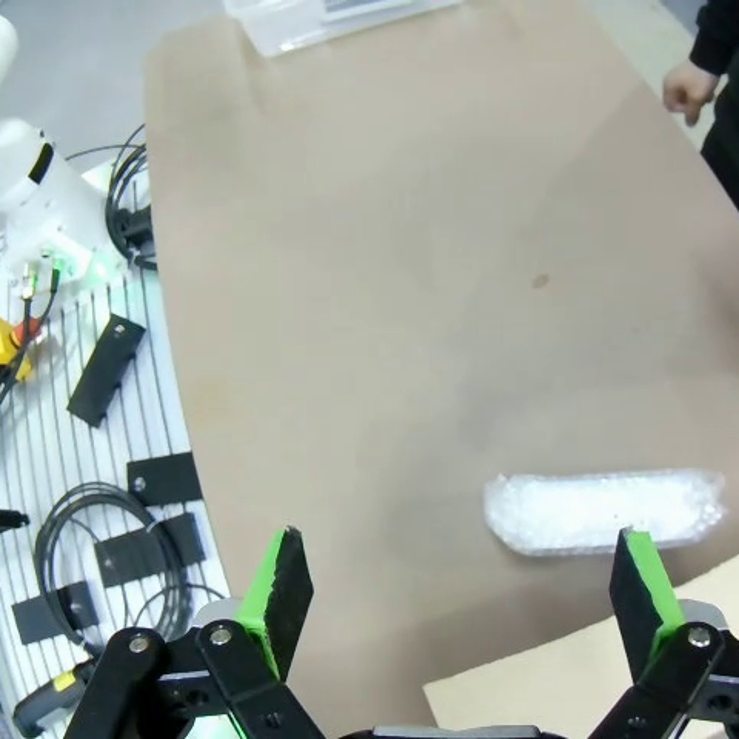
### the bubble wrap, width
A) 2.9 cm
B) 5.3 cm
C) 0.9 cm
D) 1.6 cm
B

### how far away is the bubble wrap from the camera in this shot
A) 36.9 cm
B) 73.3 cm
A

